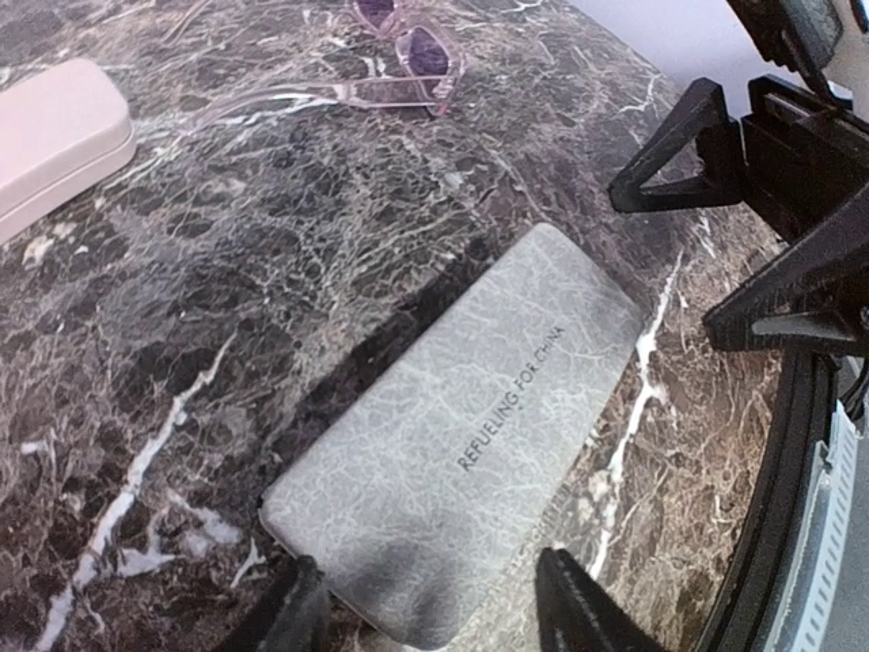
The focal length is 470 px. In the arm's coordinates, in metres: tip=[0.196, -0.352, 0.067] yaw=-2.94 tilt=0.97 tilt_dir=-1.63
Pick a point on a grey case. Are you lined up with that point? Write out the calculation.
Grey case: at (414, 501)
Spot straight below the gripper: (402, 573)
Error right in the picture ≈ 0.003 m
Error up in the picture ≈ 0.021 m
Picture right, in the arm's axes = (cos(yaw), sin(yaw)) = (cos(-2.94), sin(-2.94)) = (-0.980, -0.200)
Picture up, in the arm's axes = (-sin(yaw), cos(yaw)) = (0.200, -0.980)
Move = error right × picture right + error up × picture up = 0.003 × (-0.980, -0.200) + 0.021 × (0.200, -0.980) = (0.001, -0.021) m
New position = tip + move = (0.196, -0.352) + (0.001, -0.021) = (0.197, -0.373) m
Length of the move = √(0.001² + (-0.021)²) = 0.021 m
Lined up (within 0.02 m)? 0.021 ≥ 0.02, so no
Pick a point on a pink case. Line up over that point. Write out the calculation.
Pink case: at (68, 136)
Spot straight below the gripper: (402, 573)
Error right in the picture ≈ -0.146 m
Error up in the picture ≈ 0.141 m
Picture right, in the arm's axes = (cos(yaw), sin(yaw)) = (cos(-2.94), sin(-2.94)) = (-0.980, -0.200)
Picture up, in the arm's axes = (-sin(yaw), cos(yaw)) = (0.200, -0.980)
Move = error right × picture right + error up × picture up = -0.146 × (-0.980, -0.200) + 0.141 × (0.200, -0.980) = (0.171, -0.109) m
New position = tip + move = (0.196, -0.352) + (0.171, -0.109) = (0.367, -0.461) m
Length of the move = √(0.171² + (-0.109)²) = 0.203 m
Lined up already (within 0.02 m)? 0.203 ≥ 0.02, so no
